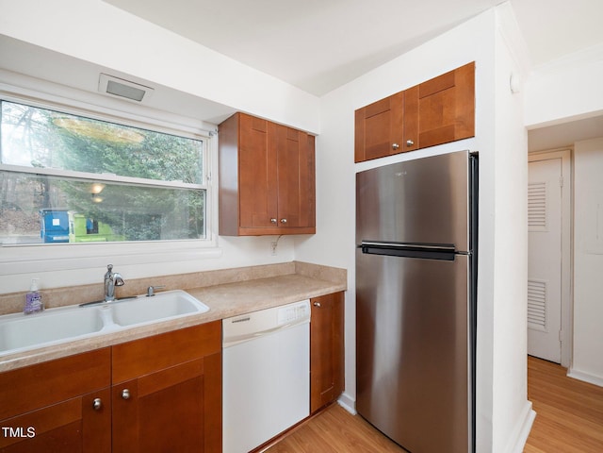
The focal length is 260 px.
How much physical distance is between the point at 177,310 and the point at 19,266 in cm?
82

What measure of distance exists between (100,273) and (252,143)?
1.28 m

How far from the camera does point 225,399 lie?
1.45 meters

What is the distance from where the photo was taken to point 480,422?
1.35 m

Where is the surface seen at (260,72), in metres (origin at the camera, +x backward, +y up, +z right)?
(-1.93, 1.13, -0.30)

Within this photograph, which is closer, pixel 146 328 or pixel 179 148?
pixel 146 328

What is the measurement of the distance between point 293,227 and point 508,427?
182cm

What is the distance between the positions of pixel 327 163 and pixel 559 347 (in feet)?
9.72

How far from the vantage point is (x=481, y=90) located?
136 centimetres

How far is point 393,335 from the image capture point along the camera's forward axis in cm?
167

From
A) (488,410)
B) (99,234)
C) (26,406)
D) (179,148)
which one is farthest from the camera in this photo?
(179,148)

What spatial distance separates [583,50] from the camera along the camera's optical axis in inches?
64.3

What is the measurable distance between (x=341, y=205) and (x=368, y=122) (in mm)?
635

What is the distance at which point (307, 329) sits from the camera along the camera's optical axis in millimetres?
1824

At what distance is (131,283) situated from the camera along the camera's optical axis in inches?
66.4

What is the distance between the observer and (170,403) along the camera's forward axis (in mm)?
1266

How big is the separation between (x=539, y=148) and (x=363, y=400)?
9.62ft

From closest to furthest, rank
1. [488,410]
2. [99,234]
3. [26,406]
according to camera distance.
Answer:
[26,406] → [488,410] → [99,234]

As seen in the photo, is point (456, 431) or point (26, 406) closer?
point (26, 406)

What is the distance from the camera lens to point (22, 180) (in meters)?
1.46

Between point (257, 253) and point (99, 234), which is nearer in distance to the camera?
point (99, 234)

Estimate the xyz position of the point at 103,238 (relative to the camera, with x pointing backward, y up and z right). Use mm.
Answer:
(-1683, -75, -1265)

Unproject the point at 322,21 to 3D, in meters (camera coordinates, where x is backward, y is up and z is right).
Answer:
(-1.45, 1.13, 0.12)
